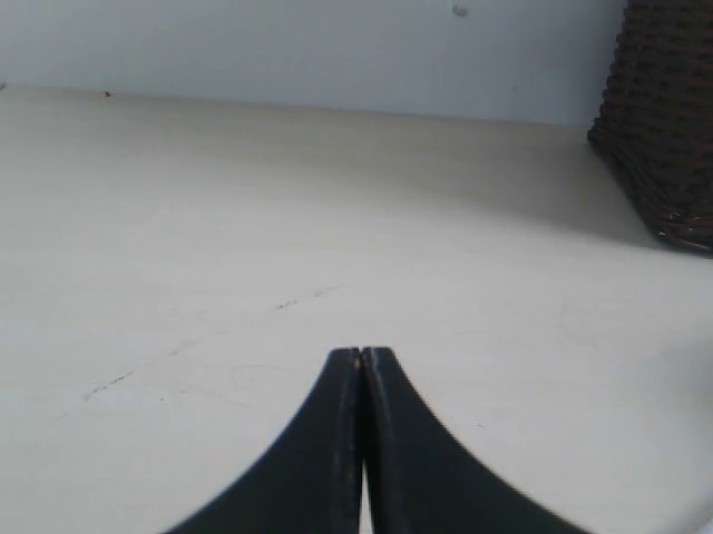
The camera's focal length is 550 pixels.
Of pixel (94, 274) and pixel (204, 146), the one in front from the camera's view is pixel (94, 274).
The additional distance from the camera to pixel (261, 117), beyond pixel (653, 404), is 294 mm.
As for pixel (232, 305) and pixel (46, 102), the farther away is pixel (46, 102).
